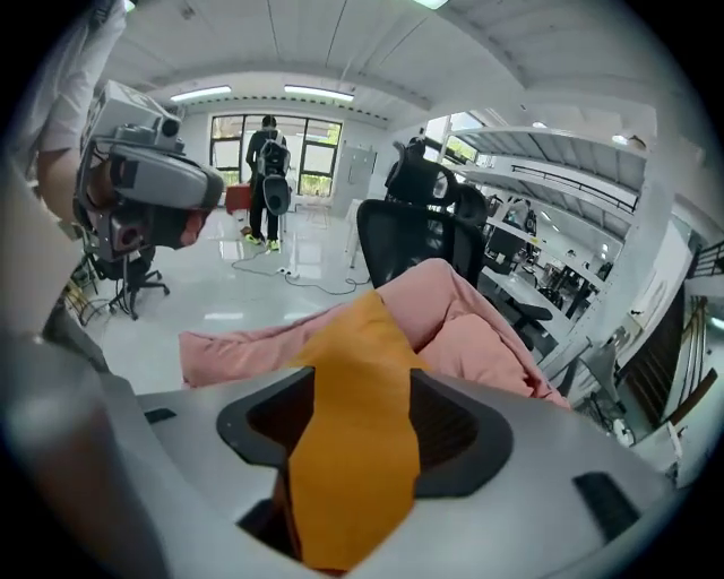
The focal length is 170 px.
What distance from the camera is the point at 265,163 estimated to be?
147.7 cm

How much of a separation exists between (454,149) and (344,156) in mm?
3945

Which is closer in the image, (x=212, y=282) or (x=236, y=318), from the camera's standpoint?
(x=236, y=318)

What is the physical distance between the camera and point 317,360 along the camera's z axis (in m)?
0.21

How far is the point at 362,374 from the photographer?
0.625ft

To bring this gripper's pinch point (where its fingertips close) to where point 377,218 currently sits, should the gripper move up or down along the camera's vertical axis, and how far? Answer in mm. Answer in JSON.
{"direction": "up", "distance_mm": 232}

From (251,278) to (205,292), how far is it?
0.47 meters

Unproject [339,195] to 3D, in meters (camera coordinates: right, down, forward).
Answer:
(-0.574, -2.442, 4.187)

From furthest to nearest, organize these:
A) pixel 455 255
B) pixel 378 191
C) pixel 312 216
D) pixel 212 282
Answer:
pixel 378 191, pixel 312 216, pixel 212 282, pixel 455 255

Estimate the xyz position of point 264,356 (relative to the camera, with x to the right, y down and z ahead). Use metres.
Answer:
(-0.218, 0.156, 0.336)

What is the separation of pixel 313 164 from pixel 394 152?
2.23 meters

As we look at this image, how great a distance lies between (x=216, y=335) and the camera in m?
0.35

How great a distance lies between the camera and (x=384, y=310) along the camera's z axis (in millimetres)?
283

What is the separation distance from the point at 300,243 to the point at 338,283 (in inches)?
44.06

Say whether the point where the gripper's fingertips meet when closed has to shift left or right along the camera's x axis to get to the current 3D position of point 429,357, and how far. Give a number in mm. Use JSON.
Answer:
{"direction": "right", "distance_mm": 117}

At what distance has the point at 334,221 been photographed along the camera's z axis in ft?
12.46

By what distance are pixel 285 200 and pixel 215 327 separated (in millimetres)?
1569

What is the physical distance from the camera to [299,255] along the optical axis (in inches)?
84.70

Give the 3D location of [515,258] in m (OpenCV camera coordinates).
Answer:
(1.923, -0.360, 1.699)

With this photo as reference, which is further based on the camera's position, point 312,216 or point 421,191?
point 312,216

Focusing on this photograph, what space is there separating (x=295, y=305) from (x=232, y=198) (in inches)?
72.77

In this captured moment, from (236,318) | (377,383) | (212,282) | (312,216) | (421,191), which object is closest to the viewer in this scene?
(377,383)

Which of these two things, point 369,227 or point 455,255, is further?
point 455,255

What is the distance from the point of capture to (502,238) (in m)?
1.65

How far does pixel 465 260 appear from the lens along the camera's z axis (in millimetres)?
632

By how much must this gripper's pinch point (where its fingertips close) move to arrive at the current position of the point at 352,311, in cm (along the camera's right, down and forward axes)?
(-0.8, -1.3, 17.3)

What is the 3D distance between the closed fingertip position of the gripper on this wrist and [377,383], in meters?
0.10
